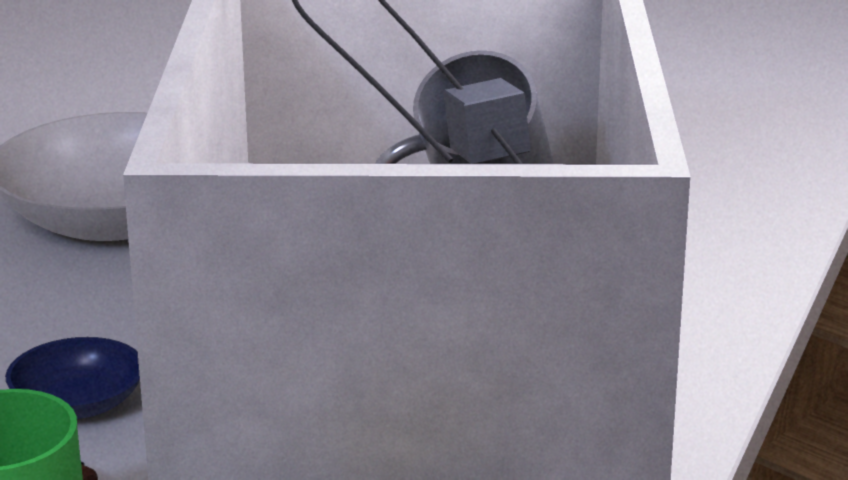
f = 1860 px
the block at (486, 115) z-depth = 1.03 m
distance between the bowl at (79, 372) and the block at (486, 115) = 0.30 m
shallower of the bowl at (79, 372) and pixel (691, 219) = the bowl at (79, 372)
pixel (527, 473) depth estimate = 0.92 m
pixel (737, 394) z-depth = 1.10 m
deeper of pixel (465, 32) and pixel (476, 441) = pixel (465, 32)
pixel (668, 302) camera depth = 0.88 m
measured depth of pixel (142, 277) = 0.88 m
